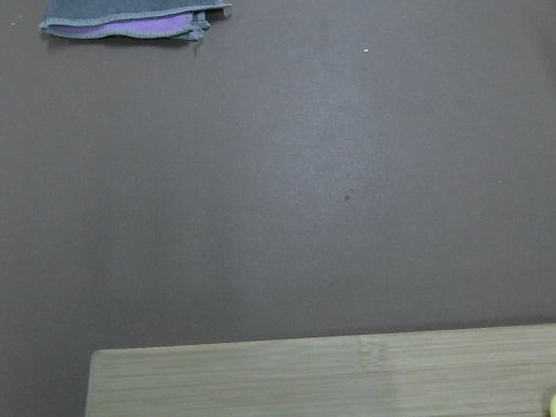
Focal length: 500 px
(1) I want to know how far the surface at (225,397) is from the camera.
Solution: It's roughly 0.25 meters from the lens.
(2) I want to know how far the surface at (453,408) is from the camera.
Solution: It's roughly 0.24 meters from the lens.
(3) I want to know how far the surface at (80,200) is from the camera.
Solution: It's roughly 0.32 meters from the lens.
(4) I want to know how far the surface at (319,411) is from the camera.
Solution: It's roughly 0.25 meters from the lens.
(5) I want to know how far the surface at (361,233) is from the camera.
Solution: It's roughly 0.30 meters from the lens.
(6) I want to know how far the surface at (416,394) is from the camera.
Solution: It's roughly 0.25 meters from the lens.
